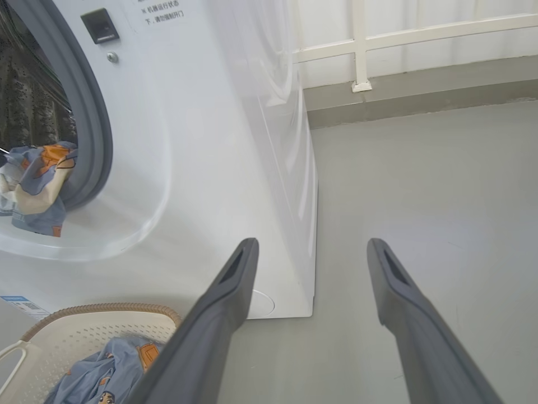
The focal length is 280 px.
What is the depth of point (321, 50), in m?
0.889
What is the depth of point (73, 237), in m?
0.373
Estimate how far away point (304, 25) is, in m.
0.893
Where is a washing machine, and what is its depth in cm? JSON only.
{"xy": [193, 178], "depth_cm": 27.4}
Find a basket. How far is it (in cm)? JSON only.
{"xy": [71, 334], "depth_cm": 43.5}
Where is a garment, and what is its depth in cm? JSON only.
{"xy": [19, 191], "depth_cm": 27.3}
